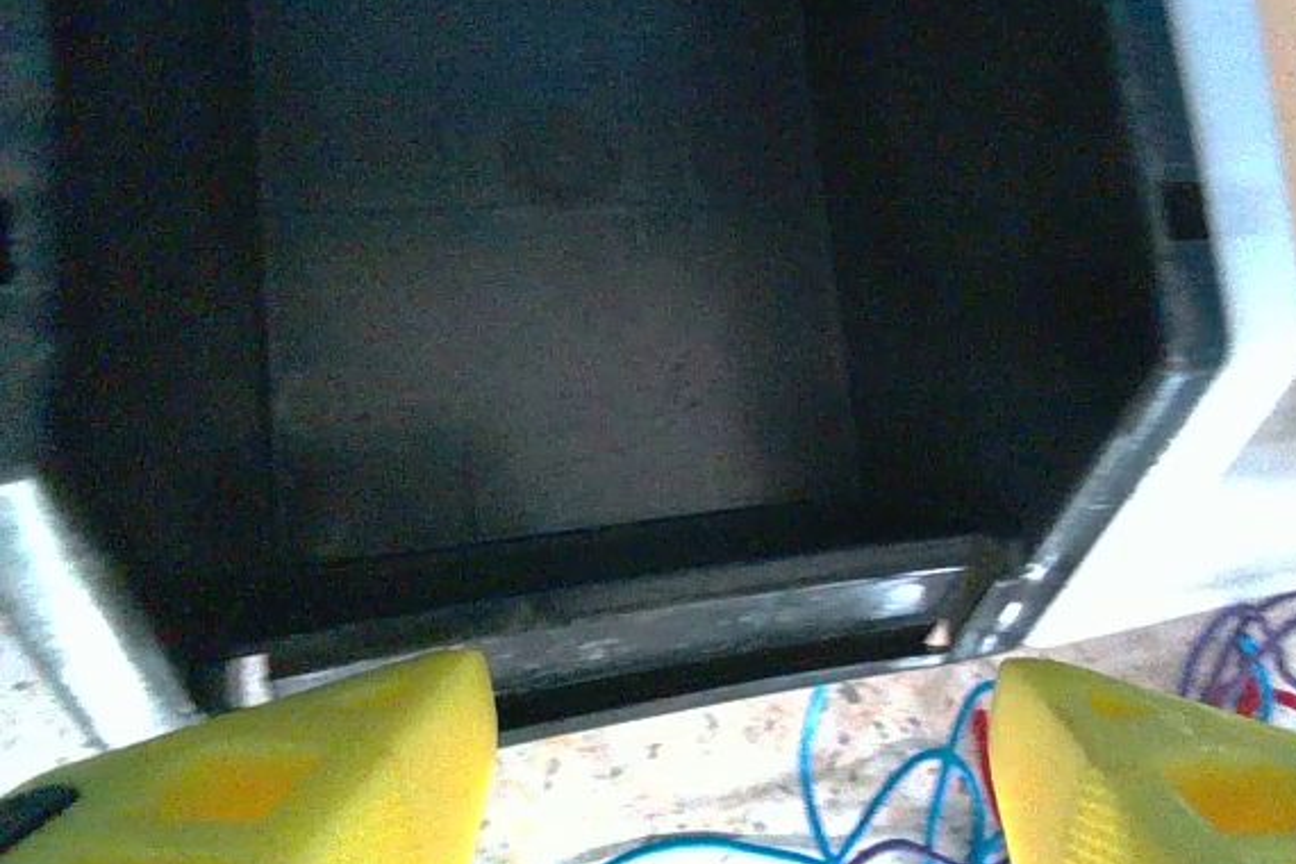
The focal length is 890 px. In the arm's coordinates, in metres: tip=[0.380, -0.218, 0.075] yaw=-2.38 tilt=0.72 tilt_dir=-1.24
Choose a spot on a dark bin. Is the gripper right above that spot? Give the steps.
Dark bin: pixel (633, 264)
Going straight down, the gripper lands at: (674, 668)
Offset right in the image ≈ 0.000 m
Offset up in the image ≈ 0.064 m
Image right, in the arm's axes = (cos(yaw), sin(yaw)) = (cos(-2.38), sin(-2.38)) = (-0.724, -0.690)
Image up, in the arm's axes = (-sin(yaw), cos(yaw)) = (0.690, -0.724)
Move = offset right * image right + offset up * image up = 0.000 * (-0.724, -0.690) + 0.064 * (0.690, -0.724) = (0.044, -0.046) m
Target = tip + move = (0.380, -0.218) + (0.044, -0.046) = (0.424, -0.264) m
Distance to move = sqrt(0.044^2 + (-0.046)^2) = 0.064 m
Lined up (within 0.02 m)? 0.064 >= 0.02, so no
